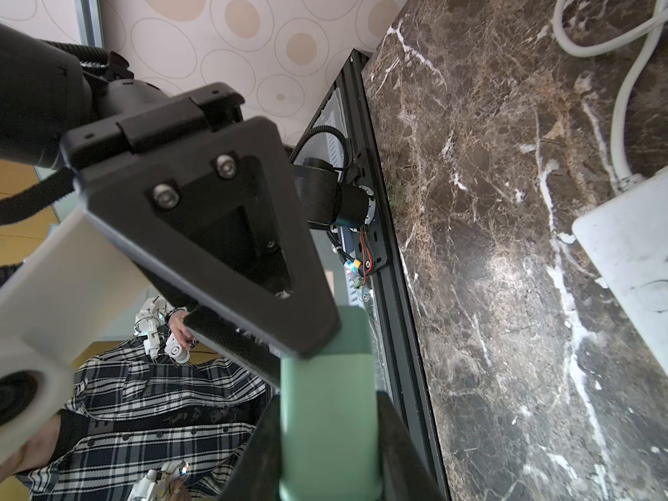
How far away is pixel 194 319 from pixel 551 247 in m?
0.276

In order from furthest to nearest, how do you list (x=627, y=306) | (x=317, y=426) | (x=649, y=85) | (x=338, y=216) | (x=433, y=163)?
(x=338, y=216) → (x=433, y=163) → (x=649, y=85) → (x=627, y=306) → (x=317, y=426)

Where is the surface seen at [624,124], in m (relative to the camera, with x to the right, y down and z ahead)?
(0.214, -0.087, 0.209)

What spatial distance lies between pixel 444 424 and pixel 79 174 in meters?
0.363

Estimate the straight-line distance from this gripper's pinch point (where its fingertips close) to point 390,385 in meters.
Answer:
0.320

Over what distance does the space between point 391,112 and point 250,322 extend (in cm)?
43.3

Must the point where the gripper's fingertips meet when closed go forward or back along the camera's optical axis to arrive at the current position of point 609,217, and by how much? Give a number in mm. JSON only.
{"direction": "forward", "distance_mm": 93}

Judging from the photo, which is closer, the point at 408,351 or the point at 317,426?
the point at 317,426

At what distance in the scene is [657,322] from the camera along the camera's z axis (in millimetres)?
167

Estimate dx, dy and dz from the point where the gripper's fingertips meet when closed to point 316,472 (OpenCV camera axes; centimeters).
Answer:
(-0.3, 0.2, -2.5)

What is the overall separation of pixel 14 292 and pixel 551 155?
1.136ft

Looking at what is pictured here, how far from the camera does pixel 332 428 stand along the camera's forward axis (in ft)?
0.240

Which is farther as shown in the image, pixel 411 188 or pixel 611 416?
pixel 411 188

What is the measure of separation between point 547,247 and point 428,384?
7.50 inches

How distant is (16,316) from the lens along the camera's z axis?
9.3cm

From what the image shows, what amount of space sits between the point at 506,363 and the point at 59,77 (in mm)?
363

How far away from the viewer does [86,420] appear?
2.796 ft

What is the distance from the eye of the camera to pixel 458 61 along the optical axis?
33.7cm

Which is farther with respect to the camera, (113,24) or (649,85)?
(113,24)

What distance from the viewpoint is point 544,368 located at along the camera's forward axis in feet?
0.780

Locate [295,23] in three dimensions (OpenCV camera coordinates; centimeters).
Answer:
(-6.8, -37.4, 49.1)

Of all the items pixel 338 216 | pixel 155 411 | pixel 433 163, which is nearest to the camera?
pixel 433 163

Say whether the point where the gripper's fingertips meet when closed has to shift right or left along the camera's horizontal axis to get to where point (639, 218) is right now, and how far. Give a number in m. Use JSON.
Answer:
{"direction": "right", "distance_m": 0.190}

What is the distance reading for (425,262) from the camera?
13.93 inches

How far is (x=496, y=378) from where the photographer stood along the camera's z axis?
269 millimetres

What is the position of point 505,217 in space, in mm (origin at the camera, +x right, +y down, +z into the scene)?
(167, -30, 275)

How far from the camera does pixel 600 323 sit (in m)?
0.211
